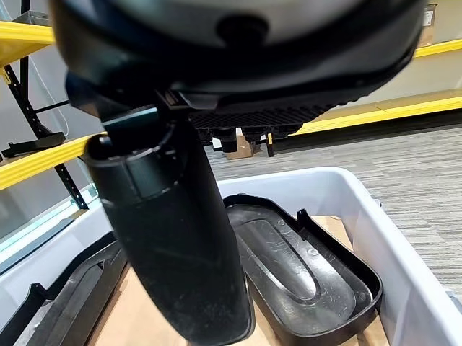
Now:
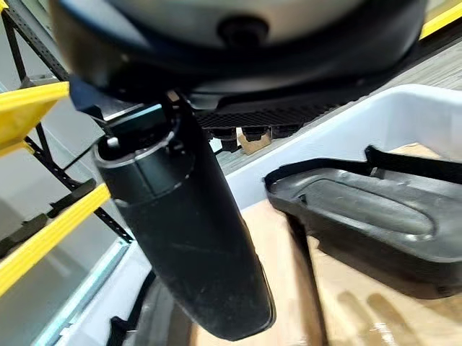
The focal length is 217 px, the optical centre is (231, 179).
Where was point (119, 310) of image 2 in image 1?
[43, 278]
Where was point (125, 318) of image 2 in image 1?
[46, 288]
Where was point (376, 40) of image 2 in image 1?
on the gripper
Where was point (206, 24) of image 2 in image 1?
on the gripper
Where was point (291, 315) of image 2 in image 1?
hidden
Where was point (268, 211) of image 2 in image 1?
hidden
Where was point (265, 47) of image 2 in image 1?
on the gripper
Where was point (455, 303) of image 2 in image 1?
out of view
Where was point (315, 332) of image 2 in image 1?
out of view
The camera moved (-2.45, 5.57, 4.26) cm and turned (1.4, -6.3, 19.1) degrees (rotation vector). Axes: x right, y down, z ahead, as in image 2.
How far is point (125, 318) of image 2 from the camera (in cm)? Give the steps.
Match in image 1: (46, 288)
Lens distortion: small
Without the rotation = (46, 288) rotated by (-1.4, 6.3, -19.1) degrees = (124, 334)
Disparity in y = 334 − 318 = 16 px
Pixels from centre = 334 − 179 = 155 px
Depth = (focal length × move down − pixels from centre × move ahead) / disparity = (217 × 5.57 − 155 × 4.26) / 16 = (1208.69 − 660.3) / 16 = 548.39 / 16 = 34.3 cm
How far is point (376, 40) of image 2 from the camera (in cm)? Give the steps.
Match in image 1: it moves with the camera, so can't triangulate
Estimated depth ≈ 4.7 cm
